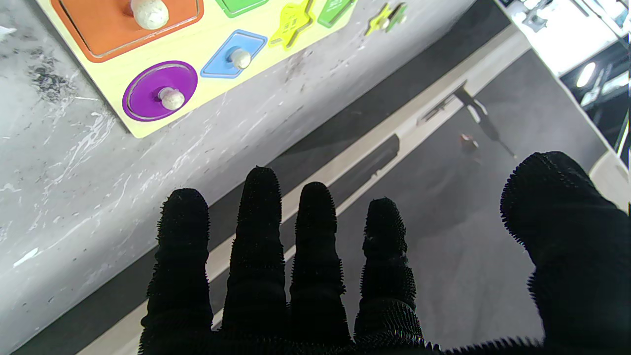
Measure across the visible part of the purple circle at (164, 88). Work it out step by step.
True span ≈ 4.9 cm
Endpoints: (125, 112), (195, 70)
Apparent span = sqrt((195 - 125)^2 + (112 - 70)^2) = 82 px
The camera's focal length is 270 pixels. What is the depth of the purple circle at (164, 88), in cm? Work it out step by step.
Distance from the camera = focal length * true span / apparent span = 270 * 4.9 / 82 = 16.1 cm
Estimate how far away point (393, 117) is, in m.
0.667
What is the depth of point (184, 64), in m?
0.164
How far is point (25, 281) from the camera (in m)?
0.237
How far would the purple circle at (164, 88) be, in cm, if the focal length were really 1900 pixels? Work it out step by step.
Distance from the camera = focal length * true span / apparent span = 1900 * 4.9 / 82 = 113.5 cm
